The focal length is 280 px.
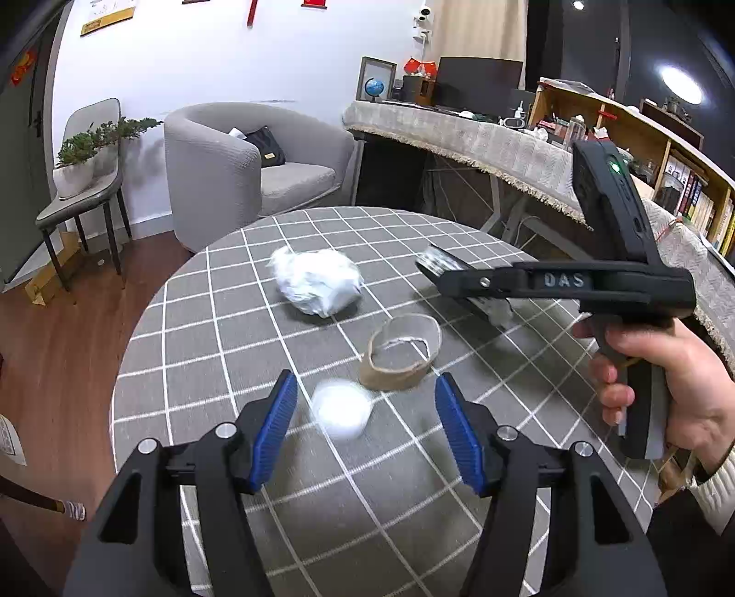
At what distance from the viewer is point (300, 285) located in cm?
17.5

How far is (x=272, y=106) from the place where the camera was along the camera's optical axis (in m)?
1.07

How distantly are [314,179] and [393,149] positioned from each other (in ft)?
2.15

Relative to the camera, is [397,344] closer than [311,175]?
Yes

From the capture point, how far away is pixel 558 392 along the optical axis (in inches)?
6.72

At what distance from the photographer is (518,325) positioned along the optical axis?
0.738 feet

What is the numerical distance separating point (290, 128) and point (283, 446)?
1.35m

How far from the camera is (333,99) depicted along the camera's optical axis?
1.28 meters

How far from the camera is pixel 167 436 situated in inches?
4.28

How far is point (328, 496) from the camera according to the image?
0.11m

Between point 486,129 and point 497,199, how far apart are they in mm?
357

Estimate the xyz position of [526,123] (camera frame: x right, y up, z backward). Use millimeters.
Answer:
(657, 738, -834)

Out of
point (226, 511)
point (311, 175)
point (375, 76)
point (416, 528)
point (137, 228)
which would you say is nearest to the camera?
point (226, 511)

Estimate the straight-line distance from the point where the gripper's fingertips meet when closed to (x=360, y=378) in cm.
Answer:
3.0

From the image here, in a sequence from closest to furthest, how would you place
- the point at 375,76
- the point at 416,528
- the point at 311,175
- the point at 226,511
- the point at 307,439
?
the point at 226,511 → the point at 416,528 → the point at 307,439 → the point at 311,175 → the point at 375,76

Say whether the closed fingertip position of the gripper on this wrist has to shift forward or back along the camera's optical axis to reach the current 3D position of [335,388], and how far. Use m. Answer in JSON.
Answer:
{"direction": "forward", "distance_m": 0.024}

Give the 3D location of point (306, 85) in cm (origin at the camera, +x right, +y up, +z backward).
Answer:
(-31.6, 117.5, -115.2)

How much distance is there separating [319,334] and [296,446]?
7.9 cm

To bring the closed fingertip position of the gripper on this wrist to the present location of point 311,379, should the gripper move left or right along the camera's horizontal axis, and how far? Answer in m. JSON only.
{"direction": "left", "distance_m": 0.031}

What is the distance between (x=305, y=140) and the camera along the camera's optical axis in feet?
3.63

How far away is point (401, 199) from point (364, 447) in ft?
5.59

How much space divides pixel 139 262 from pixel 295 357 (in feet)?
4.39

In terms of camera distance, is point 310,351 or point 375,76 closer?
point 310,351

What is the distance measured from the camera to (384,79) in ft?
4.26

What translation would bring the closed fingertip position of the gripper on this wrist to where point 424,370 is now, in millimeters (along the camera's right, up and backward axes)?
(35, -4, -28)

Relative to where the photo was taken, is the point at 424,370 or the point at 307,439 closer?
the point at 307,439

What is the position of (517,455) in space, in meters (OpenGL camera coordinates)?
(0.044, -0.044, -0.064)
